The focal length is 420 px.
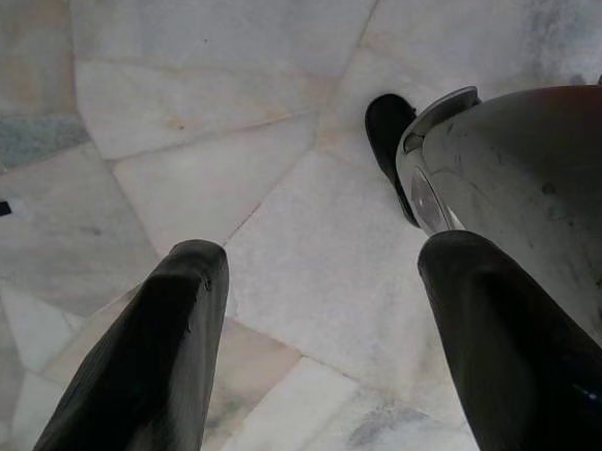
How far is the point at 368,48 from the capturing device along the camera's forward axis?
1.866 feet

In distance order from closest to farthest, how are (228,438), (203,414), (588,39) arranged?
(203,414) → (588,39) → (228,438)

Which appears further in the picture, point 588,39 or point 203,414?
point 588,39

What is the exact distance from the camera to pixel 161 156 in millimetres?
639

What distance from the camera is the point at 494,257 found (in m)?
0.081

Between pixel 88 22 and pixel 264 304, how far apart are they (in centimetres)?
49.6

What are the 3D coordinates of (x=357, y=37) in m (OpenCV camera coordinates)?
(0.076, -0.253, 0.567)

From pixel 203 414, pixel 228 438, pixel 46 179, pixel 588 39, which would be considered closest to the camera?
pixel 203 414

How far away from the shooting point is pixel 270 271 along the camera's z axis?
2.209 feet

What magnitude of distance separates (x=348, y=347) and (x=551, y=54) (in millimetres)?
513

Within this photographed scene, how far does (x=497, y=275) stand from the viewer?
0.074 meters

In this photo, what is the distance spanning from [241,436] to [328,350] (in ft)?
0.834

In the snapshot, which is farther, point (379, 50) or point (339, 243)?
point (339, 243)

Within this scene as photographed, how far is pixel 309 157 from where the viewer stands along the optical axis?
0.617 m

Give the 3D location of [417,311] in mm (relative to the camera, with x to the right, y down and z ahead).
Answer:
(183, 137, 664)

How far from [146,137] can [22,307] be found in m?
0.417

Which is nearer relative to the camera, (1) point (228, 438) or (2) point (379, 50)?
(2) point (379, 50)

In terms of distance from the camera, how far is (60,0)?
0.591 metres

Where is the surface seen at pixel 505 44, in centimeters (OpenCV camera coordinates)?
(26.6, -23.6, 55.0)

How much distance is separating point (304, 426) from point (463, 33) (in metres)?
0.681

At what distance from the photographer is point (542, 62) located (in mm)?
551

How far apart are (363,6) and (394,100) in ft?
0.422

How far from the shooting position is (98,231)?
27.07 inches
